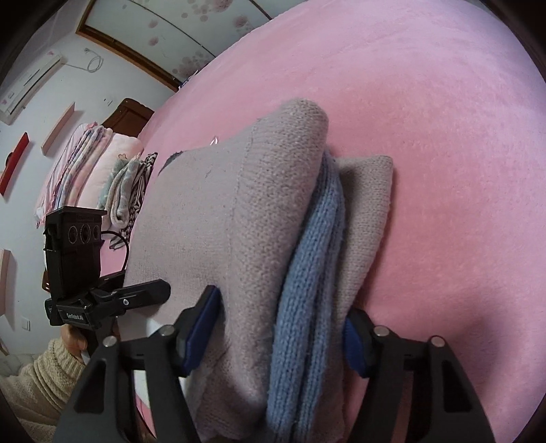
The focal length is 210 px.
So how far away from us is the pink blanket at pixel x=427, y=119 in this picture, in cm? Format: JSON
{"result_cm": 8.8}
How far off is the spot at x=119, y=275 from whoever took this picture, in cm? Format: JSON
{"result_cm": 19.5}
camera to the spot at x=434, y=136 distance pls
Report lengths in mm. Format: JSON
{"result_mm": 84}
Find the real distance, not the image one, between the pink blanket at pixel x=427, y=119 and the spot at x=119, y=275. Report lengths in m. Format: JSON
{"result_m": 0.322}
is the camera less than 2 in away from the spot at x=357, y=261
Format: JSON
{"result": false}
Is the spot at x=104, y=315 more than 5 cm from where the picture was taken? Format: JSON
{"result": true}
